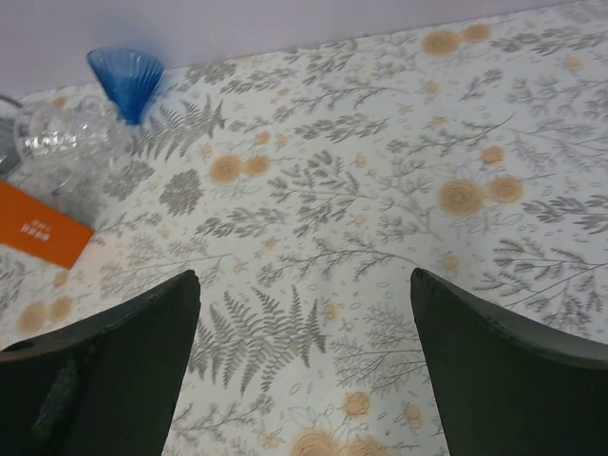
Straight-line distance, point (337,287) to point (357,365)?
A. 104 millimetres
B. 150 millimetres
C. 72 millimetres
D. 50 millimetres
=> C
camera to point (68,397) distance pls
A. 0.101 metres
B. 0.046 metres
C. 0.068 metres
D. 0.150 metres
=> C
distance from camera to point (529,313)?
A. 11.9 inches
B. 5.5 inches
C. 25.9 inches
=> A
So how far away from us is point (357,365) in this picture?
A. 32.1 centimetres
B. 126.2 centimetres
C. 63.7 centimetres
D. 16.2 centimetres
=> A
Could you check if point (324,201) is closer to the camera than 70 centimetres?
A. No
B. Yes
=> B
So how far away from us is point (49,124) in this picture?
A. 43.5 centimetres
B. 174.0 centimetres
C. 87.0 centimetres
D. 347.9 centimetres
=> A
